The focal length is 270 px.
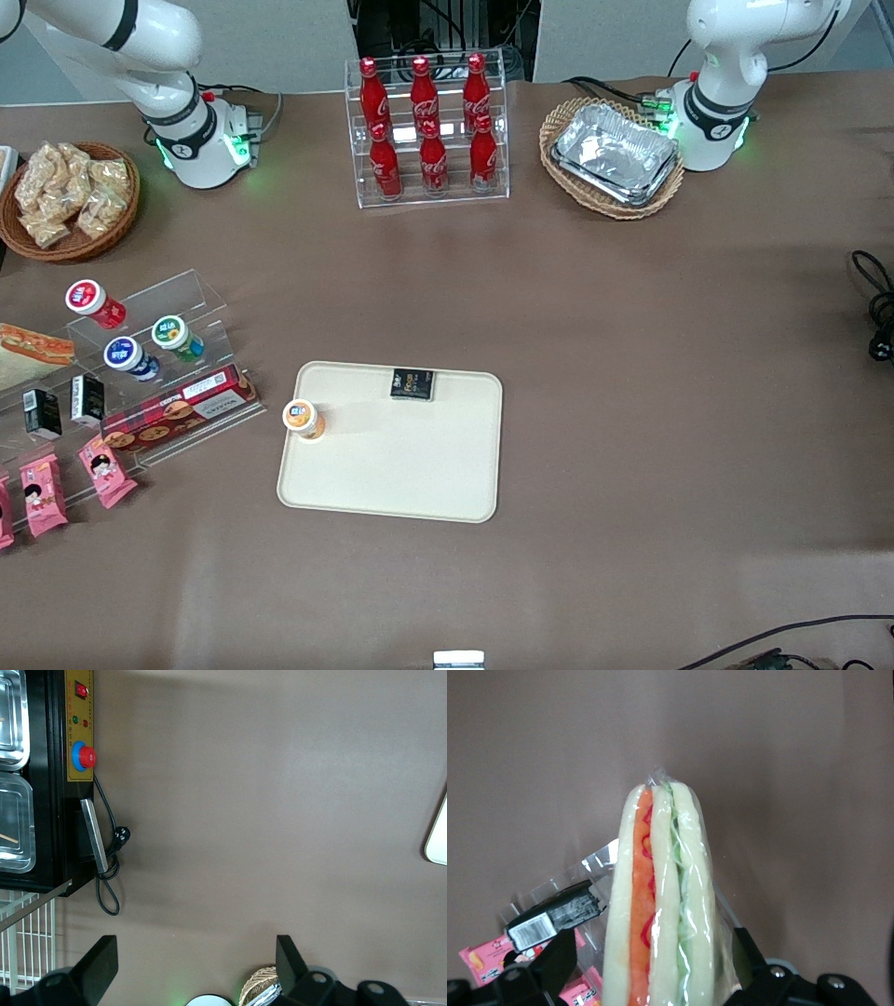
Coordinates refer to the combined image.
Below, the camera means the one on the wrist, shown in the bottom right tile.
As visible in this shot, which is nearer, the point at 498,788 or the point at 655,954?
the point at 655,954

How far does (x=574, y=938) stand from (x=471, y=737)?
338 mm

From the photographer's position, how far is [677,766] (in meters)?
0.34

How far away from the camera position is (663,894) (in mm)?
137

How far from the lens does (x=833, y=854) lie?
35.6 cm

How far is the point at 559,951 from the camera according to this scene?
0.391 feet

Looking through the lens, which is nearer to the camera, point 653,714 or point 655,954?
point 655,954

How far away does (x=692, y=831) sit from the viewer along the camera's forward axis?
0.16 meters

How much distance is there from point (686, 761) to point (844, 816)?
0.723 feet

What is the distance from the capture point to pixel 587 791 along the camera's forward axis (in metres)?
0.35

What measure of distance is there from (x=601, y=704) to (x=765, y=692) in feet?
0.68

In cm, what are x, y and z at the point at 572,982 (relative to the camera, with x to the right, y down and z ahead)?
(-11.8, 16.7, 31.2)

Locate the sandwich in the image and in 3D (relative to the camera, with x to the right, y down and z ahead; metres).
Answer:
[660,907], at (-0.006, 0.035, 0.135)

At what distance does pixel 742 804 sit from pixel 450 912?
412 millimetres

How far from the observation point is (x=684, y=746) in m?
0.34

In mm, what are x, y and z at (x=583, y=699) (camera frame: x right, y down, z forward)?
(-114, -174, 336)

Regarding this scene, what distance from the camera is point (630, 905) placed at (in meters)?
0.14
